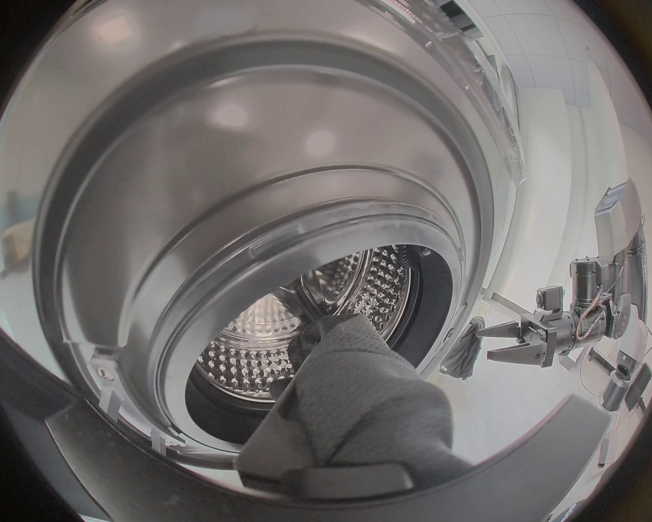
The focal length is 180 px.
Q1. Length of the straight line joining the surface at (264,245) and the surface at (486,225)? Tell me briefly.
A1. It's about 223 mm.

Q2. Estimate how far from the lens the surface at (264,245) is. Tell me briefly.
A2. 60 mm or so.

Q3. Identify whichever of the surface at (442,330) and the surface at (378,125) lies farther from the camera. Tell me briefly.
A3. The surface at (442,330) is further.

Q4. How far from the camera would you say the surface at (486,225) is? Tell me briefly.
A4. Roughly 152 mm.

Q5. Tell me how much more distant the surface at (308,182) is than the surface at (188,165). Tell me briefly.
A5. Looks like 21 mm.

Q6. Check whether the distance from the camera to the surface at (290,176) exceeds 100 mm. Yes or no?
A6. No.

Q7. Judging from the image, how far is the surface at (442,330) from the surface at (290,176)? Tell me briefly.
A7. Close to 258 mm.

